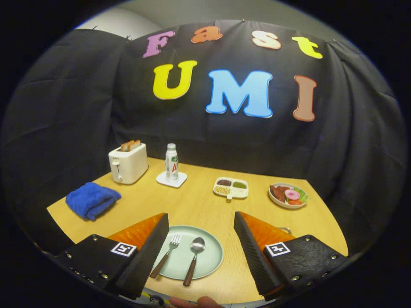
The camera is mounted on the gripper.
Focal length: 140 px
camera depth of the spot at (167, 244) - 28.3 centimeters
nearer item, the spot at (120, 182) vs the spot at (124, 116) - the spot at (120, 182)
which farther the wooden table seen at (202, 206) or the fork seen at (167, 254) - the wooden table
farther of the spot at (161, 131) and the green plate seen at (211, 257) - the spot at (161, 131)
